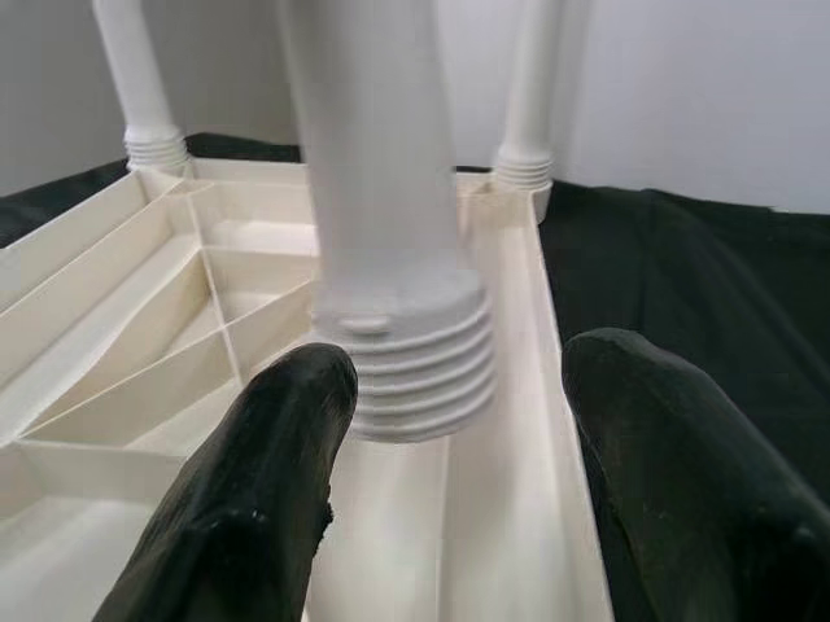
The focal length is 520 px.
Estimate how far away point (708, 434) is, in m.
0.063
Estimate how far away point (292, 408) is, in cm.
7.3
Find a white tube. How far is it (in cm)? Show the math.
Pixel: (153, 141)
Edge pixels: (117, 90), (161, 79)
Apparent span = sqrt((161 - 117)**2 + (90 - 79)**2) = 45 px
Physical span ~ 3.9 cm
Distance from the camera = focal length * physical span / apparent span = 520 * 3.9 / 45 = 45.1 cm
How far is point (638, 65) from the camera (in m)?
0.404
